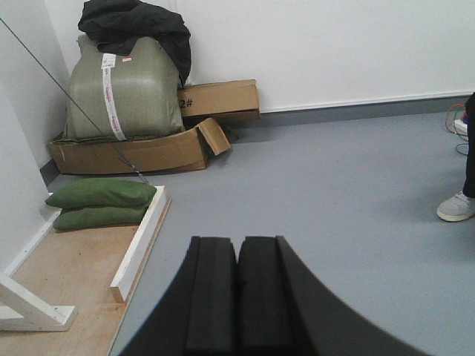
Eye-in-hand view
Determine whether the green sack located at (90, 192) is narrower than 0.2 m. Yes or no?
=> Yes
